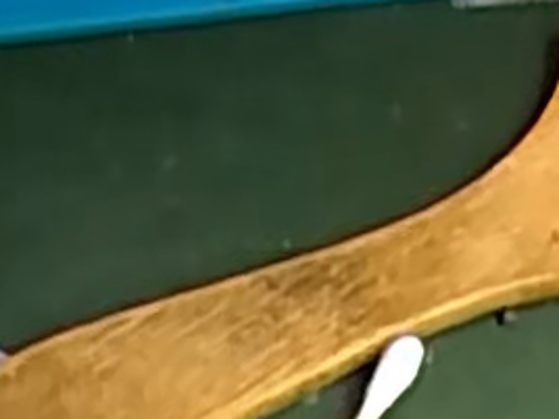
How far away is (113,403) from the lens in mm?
210

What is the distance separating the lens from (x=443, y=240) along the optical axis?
0.723 feet

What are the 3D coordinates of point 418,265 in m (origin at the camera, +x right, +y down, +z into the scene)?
(0.020, 0.008, 0.218)

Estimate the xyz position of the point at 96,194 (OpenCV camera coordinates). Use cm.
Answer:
(-2.9, -0.2, 24.0)

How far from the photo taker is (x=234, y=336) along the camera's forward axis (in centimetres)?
21.4

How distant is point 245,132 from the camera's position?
0.24 m

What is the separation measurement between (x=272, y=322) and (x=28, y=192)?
48mm

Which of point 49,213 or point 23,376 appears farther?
point 49,213

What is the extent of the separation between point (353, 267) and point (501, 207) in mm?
24

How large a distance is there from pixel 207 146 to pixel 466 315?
0.168 ft

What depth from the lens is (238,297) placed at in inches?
8.59

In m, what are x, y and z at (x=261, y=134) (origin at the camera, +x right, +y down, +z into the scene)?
(-0.003, -0.012, 0.239)

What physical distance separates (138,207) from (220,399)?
4.0 centimetres

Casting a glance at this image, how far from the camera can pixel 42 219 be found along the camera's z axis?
236 millimetres

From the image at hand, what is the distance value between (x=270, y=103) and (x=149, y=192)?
2.4 centimetres

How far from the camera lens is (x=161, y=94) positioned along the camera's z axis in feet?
0.81

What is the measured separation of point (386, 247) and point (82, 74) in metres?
0.07

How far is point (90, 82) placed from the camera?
252 mm

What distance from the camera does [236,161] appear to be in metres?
0.24

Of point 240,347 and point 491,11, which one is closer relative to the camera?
point 240,347
